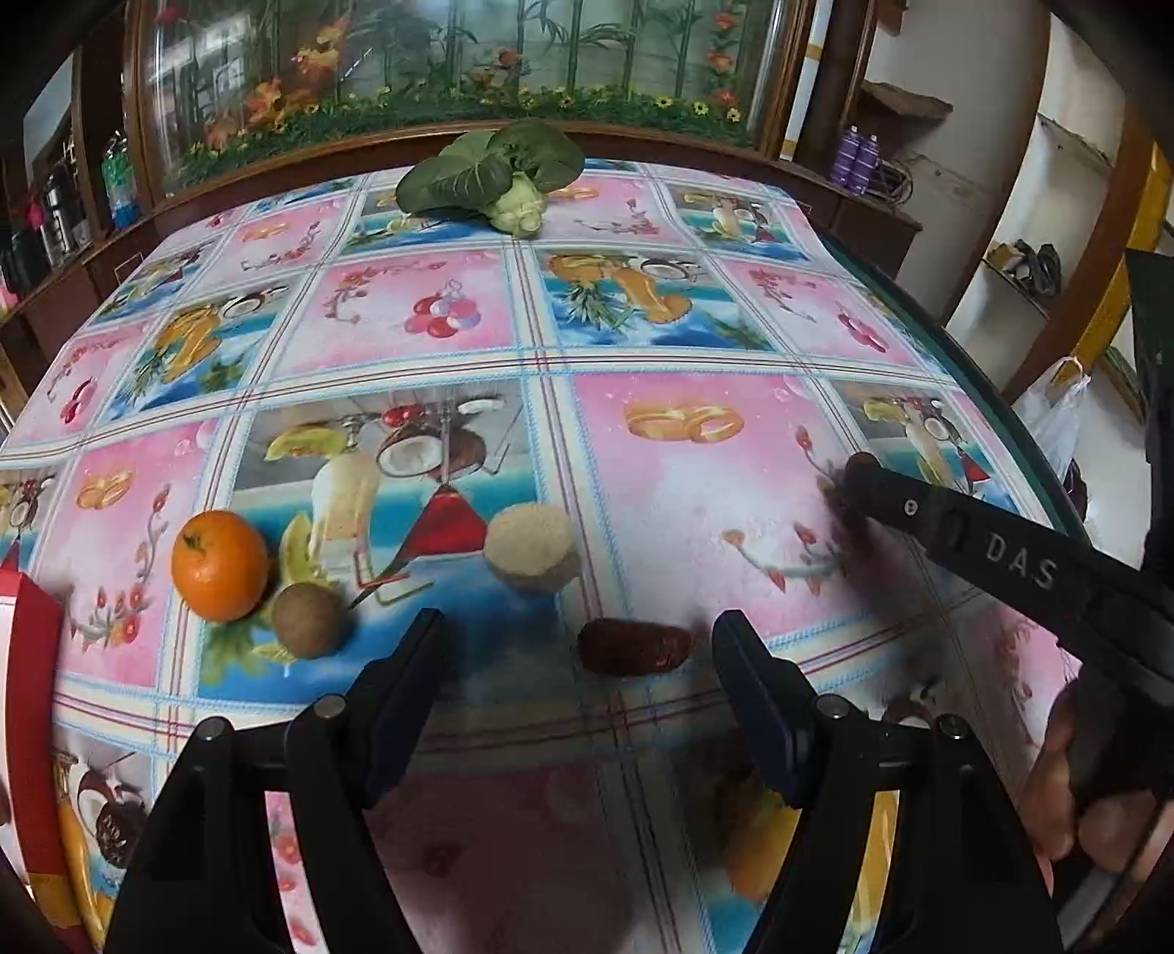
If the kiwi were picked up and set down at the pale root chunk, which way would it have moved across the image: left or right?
Right
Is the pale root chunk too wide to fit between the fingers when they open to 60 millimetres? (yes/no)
No
